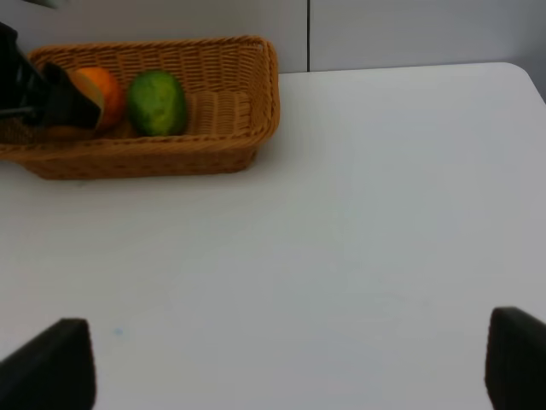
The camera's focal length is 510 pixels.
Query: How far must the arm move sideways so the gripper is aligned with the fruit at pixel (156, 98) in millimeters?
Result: Left 119mm
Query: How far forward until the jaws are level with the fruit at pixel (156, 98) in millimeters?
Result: 427mm
